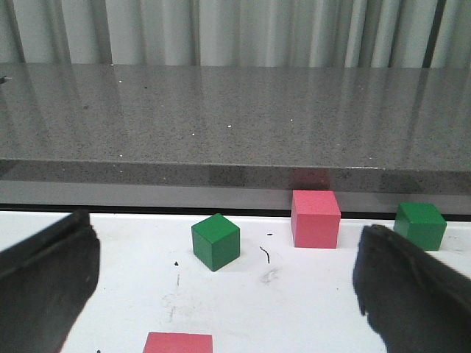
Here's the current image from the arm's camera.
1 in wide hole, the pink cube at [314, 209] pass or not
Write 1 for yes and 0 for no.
0
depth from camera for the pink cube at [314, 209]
19.6 in or so.
